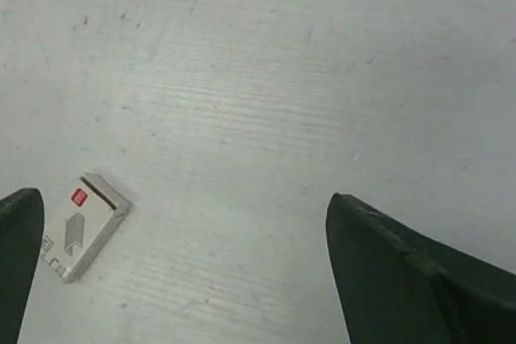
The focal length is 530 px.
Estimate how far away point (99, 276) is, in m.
0.303
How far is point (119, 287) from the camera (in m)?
0.300
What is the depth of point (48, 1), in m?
0.322
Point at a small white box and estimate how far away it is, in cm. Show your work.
Position in the image: (88, 218)
Edges: (52, 264), (111, 186)
Apparent size = √((111 − 52)² + (264 − 186)²) = 98 px
Real size ≈ 5.4 cm
Distance = focal length × real size ÷ apparent size = 530 × 5.4 ÷ 98 = 29.2 cm
